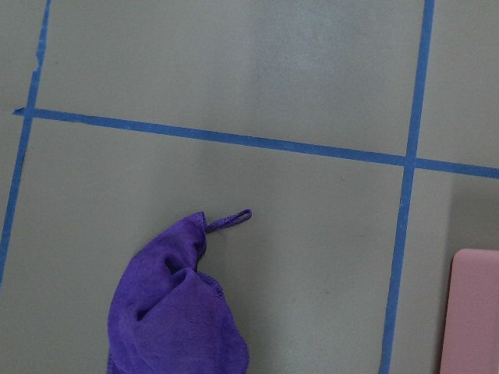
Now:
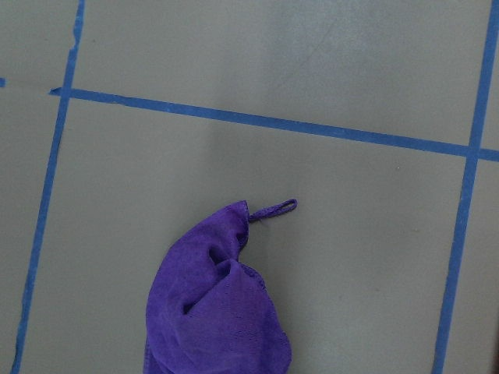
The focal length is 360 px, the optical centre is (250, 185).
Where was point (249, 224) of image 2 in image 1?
[207, 234]
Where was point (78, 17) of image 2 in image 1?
[41, 40]
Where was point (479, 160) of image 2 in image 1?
[416, 169]
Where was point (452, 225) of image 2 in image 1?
[394, 229]
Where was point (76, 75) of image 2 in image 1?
[39, 95]
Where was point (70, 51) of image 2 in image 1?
[33, 72]
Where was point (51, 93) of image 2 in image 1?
[14, 113]
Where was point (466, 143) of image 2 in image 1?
[404, 154]
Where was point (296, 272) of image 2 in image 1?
[252, 278]
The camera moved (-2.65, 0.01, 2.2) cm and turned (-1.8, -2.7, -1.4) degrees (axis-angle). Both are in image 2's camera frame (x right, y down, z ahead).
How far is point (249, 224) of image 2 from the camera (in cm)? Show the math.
Same point in image 1: (207, 234)
Lens distortion: small
Without the rotation = (207, 234) rotated by (1.8, 2.7, 1.4) degrees = (223, 221)
Shift in x = 223 − 249 = -26 px
Pixels from centre = 223 − 250 = -27 px
Depth = (focal length × move right − pixels from centre × move ahead) ÷ shift = (360 × (-2.65) − (-27) × 2.2) ÷ (-26) = (-954 − (-59.4)) ÷ (-26) = -894.6 ÷ (-26) = 34.4 cm
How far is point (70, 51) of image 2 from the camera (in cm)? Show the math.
Same point in image 1: (33, 72)
Lens distortion: small
Without the rotation = (33, 72) rotated by (1.8, 2.7, 1.4) degrees = (56, 58)
Shift in x = 56 − 70 = -14 px
Pixels from centre = 56 − 250 = -194 px
Depth = (focal length × move right − pixels from centre × move ahead) ÷ shift = (360 × (-2.65) − (-194) × 2.2) ÷ (-14) = (-954 − (-426.8)) ÷ (-14) = -527.2 ÷ (-14) = 37.7 cm
